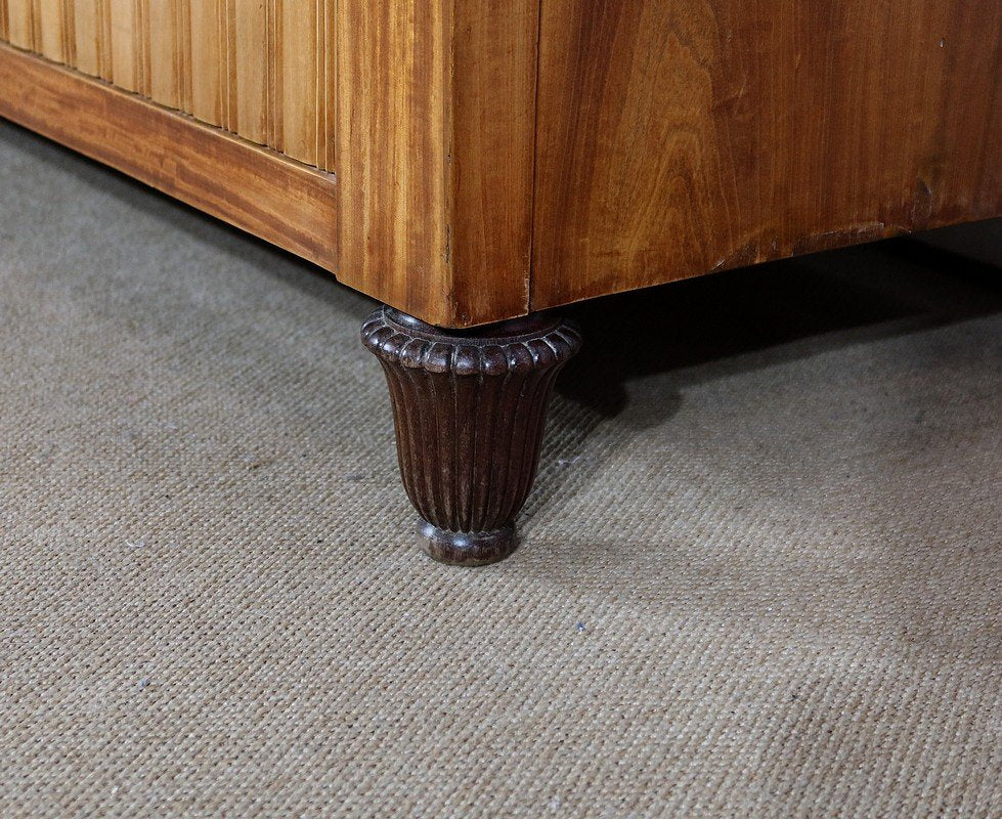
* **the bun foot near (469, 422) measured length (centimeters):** 11.5
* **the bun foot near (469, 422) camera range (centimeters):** 93.3
